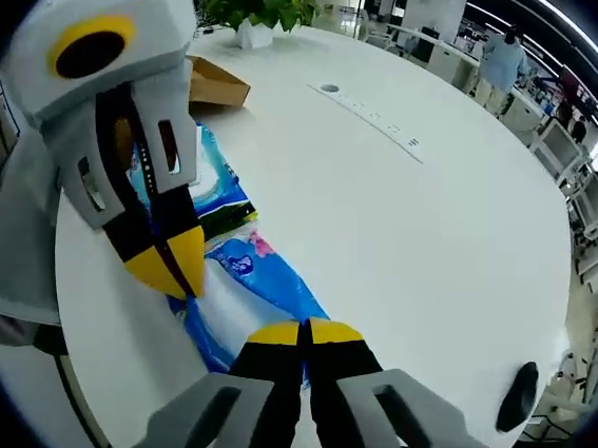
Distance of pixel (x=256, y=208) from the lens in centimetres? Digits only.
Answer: 23.7
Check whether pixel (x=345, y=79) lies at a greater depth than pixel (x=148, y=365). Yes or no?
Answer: yes
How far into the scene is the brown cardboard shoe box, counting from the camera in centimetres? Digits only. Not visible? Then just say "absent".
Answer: 26.0
